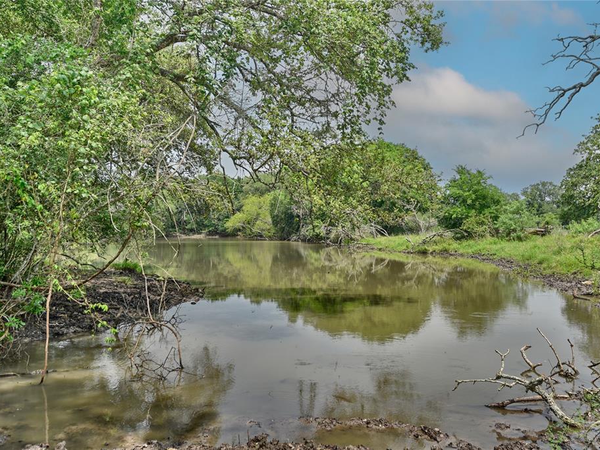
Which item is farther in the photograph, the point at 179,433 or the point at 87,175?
the point at 87,175

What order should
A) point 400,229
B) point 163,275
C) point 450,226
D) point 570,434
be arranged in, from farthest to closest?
point 400,229 > point 450,226 > point 163,275 > point 570,434

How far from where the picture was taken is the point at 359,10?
997 centimetres

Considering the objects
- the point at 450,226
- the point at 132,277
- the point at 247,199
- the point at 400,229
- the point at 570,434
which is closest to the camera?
the point at 570,434

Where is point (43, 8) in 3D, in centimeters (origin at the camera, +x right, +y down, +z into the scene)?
(-503, -423, 872)

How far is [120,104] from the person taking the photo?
21.2 feet

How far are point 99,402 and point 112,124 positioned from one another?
385 centimetres

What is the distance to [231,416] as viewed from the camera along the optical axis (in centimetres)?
556

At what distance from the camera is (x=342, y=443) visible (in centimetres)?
476

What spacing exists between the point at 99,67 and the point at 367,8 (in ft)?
20.2

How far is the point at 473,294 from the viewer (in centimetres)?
1446

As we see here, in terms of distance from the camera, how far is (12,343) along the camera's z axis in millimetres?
7575

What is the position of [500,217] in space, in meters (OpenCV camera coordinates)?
(12.46, -0.49, 27.60)

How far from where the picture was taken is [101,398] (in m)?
6.06

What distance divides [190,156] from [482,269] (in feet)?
50.7

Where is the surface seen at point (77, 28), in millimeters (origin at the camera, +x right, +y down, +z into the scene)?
(-4585, -4056, 9161)

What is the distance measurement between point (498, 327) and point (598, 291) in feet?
17.1

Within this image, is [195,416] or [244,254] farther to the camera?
[244,254]

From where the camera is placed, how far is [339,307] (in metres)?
12.6

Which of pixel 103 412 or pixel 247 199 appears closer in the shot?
pixel 103 412

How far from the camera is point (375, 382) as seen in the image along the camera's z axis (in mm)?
6739

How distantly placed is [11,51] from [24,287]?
389cm

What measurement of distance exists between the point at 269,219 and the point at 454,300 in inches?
1733
